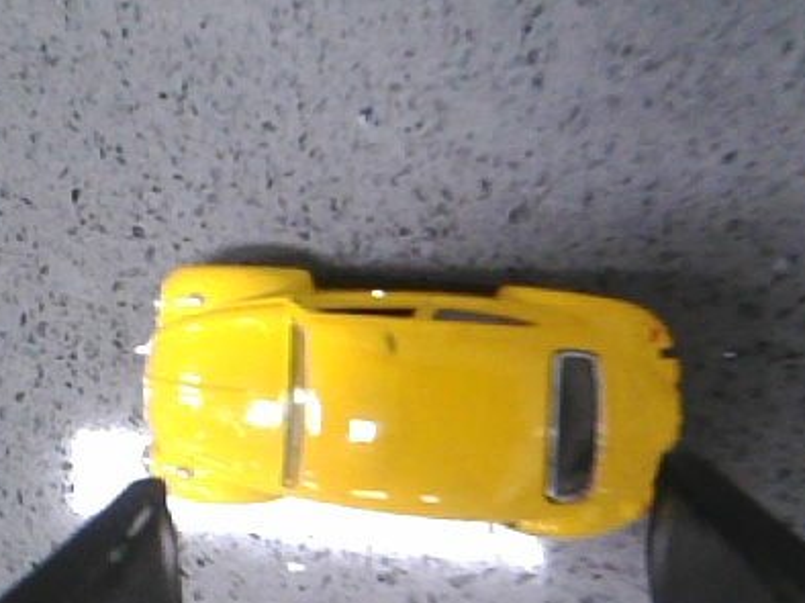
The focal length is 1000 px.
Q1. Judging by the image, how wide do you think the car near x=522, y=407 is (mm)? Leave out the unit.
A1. 41

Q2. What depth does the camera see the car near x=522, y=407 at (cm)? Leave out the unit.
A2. 17.2

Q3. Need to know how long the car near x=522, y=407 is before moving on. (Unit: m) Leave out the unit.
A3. 0.102

